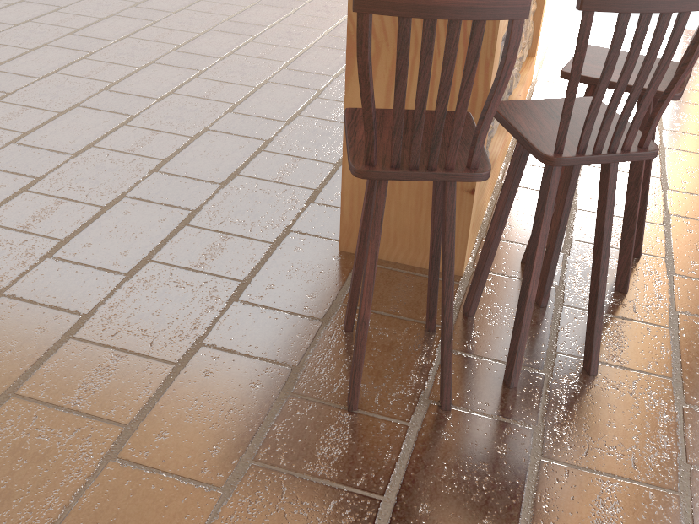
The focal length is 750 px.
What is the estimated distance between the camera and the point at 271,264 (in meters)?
3.08

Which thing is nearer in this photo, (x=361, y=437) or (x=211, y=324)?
(x=361, y=437)

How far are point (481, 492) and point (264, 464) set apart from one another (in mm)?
636

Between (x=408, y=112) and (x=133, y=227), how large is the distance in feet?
5.02

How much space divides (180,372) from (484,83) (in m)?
1.44

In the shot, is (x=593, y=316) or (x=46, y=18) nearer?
(x=593, y=316)

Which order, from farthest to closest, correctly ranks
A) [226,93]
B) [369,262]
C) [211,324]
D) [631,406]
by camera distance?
[226,93], [211,324], [631,406], [369,262]

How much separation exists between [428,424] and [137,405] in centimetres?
92

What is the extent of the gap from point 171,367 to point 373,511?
877 millimetres

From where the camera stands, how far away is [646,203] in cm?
307

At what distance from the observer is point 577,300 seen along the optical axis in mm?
2950

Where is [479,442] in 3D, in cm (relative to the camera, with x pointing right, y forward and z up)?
(40, 232, -56)

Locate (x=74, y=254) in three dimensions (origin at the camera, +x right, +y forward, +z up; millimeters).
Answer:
(-1116, 3094, 32)

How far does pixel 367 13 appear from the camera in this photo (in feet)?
5.50

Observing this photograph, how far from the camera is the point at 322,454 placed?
7.41ft

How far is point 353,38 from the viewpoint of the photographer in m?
2.67

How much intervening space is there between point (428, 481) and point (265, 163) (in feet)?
6.95

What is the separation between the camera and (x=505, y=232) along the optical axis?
132 inches

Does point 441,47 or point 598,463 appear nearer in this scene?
point 598,463

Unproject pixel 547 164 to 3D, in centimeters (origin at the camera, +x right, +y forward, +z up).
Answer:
(56, 208, 27)

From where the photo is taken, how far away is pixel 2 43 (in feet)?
17.0

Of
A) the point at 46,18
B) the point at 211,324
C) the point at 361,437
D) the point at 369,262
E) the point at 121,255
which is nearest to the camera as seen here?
the point at 369,262

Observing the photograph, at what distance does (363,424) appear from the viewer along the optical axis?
2.36 meters
